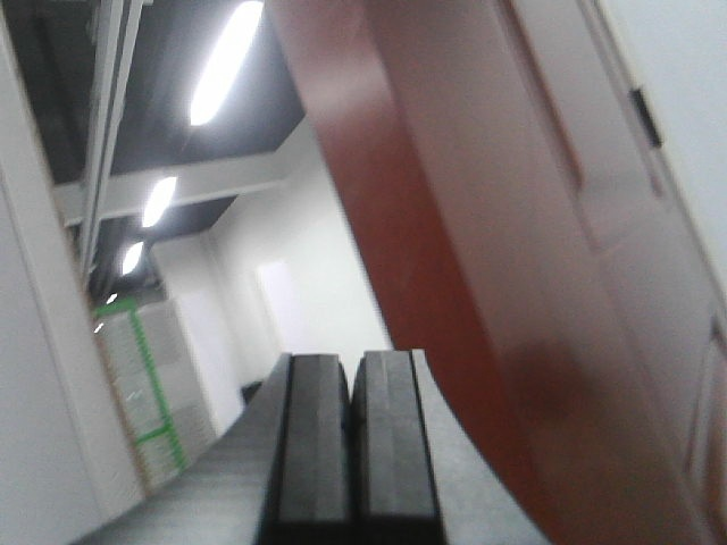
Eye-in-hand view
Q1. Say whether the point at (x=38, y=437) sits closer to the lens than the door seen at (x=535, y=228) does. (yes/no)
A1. No

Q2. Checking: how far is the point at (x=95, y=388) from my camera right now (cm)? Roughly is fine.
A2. About 50 centimetres from the camera.

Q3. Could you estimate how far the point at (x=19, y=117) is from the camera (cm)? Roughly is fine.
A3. Roughly 52 centimetres from the viewpoint.

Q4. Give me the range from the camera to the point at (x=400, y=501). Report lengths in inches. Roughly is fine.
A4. It's roughly 3 inches from the lens.

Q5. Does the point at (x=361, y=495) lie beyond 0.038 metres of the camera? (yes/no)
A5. Yes

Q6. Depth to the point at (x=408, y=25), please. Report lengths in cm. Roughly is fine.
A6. The depth is 24 centimetres.

